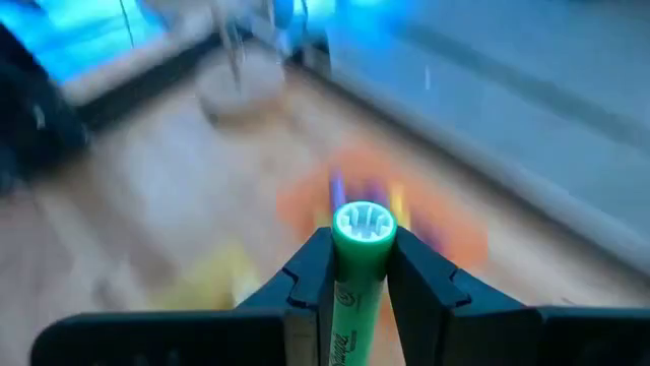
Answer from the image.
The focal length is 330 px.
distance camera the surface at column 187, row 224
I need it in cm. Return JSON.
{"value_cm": 37.8}
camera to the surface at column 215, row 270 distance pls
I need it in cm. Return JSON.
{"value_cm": 34.8}
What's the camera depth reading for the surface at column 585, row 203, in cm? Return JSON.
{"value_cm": 35.9}
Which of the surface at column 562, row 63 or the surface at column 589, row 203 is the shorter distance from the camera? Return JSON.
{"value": "surface at column 589, row 203"}
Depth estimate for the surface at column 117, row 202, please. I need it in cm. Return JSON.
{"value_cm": 40.0}
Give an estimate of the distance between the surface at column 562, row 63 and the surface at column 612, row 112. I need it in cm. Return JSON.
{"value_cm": 9.3}
